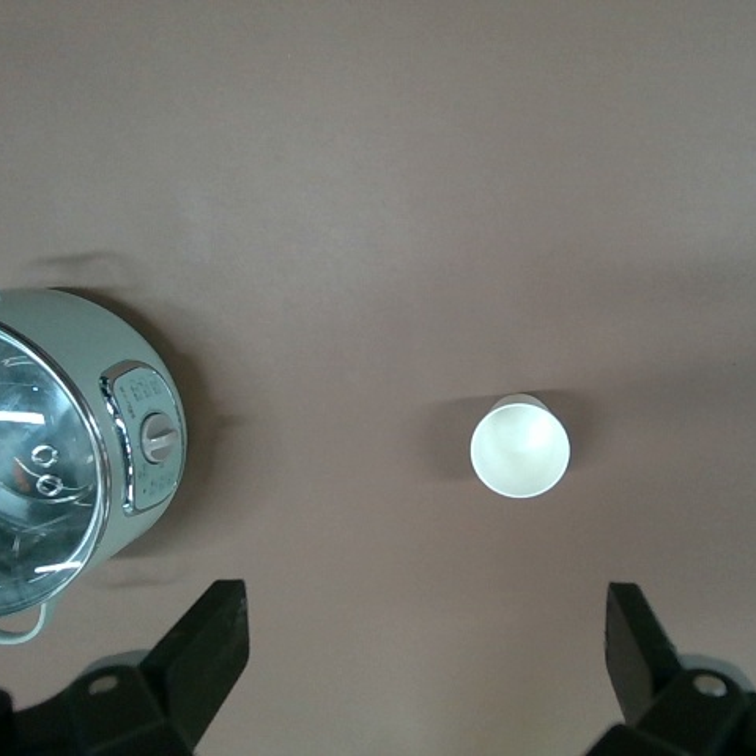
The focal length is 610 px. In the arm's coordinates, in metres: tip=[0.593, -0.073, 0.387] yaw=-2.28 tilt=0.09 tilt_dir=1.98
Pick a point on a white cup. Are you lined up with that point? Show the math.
White cup: pixel (520, 449)
Where the gripper would land: (471, 379)
Offset right in the picture ≈ 0.042 m
Offset up in the picture ≈ -0.050 m
Picture right, in the arm's axes = (cos(yaw), sin(yaw)) = (cos(-2.28), sin(-2.28)) = (-0.651, -0.759)
Picture up, in the arm's axes = (-sin(yaw), cos(yaw)) = (0.759, -0.651)
Move = offset right · picture right + offset up · picture up = 0.042 · (-0.651, -0.759) + (-0.050) · (0.759, -0.651) = (-0.065, 0.001) m
Goal = tip + move = (0.593, -0.073) + (-0.065, 0.001) = (0.528, -0.072) m
Distance to move = √((-0.065)² + 0.001²) = 0.065 m
Lined up (within 0.02 m)? 0.065 ≥ 0.02, so no
